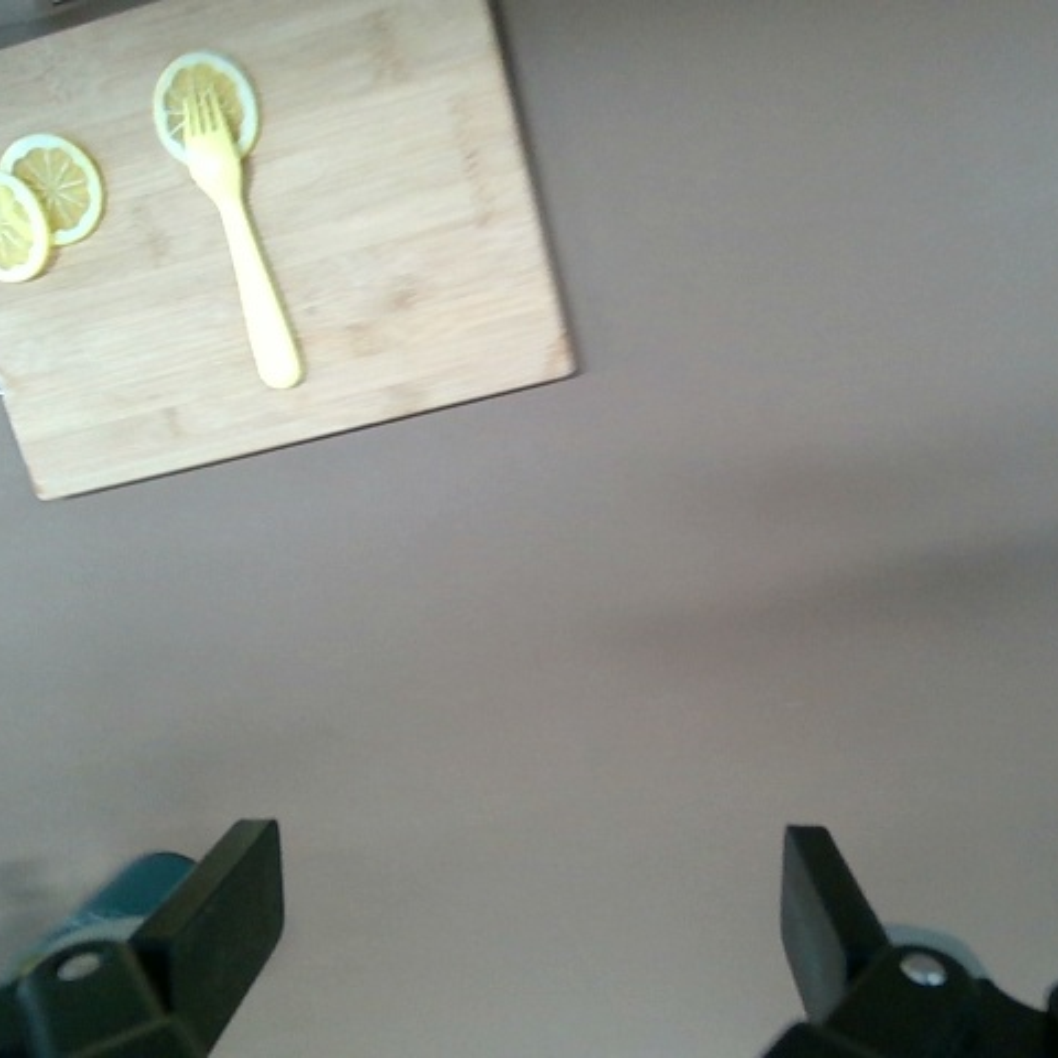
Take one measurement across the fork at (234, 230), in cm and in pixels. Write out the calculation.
Actual size ≈ 16.0 cm
Edges: (194, 97), (281, 387)
Apparent size = √((281 - 194)² + (387 - 97)²) = 303 px
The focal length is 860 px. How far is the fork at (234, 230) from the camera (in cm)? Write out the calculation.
Depth = focal length · actual size / apparent size = 860 · 16.0 / 303 = 45.4 cm
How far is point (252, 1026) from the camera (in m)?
0.589
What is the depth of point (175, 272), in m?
0.484
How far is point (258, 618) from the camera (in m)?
0.531
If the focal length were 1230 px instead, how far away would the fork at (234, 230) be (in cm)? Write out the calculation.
Depth = focal length · actual size / apparent size = 1230 · 16.0 / 303 = 65.0 cm
